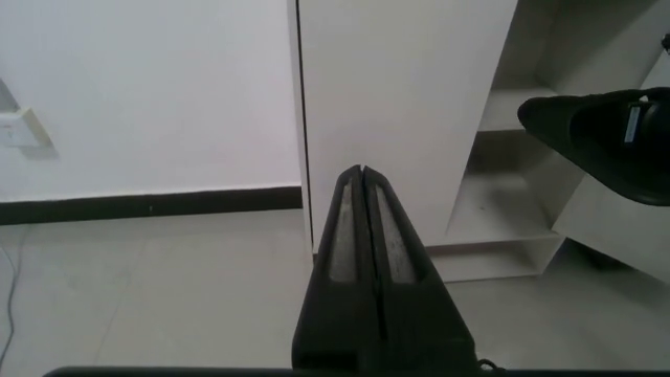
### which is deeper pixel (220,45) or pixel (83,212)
Pixel (83,212)

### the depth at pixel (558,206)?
22.2 in

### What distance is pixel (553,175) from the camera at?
22.8 in

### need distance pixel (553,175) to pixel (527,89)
6.2 in

